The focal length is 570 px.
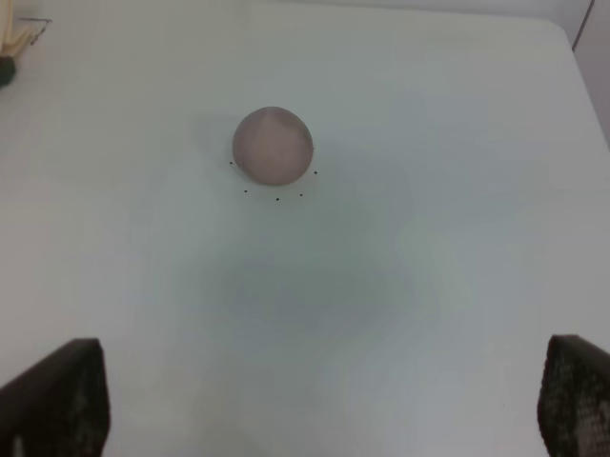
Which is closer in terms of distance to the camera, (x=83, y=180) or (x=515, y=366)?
(x=515, y=366)

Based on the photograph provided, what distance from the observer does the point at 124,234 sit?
0.46 meters

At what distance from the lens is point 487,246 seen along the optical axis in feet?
1.48

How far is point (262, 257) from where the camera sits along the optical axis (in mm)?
447

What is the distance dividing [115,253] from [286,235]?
134 mm

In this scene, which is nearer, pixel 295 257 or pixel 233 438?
pixel 233 438

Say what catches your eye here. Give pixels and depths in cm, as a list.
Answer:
- peach (274, 145): 45.3 cm

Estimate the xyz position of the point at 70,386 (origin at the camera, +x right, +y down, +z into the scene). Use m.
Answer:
(-0.041, 0.027, 0.102)

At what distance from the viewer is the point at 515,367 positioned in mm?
386

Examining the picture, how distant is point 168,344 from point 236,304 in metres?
0.06

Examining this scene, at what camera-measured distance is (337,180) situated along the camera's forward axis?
49.9 cm

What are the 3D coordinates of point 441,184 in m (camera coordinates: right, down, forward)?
(0.119, -0.041, 0.494)

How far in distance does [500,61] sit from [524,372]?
35.3cm

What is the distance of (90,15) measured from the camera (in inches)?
26.41

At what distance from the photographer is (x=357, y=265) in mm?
441

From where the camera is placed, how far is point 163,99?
22.60 inches

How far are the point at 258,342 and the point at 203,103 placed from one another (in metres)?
0.27
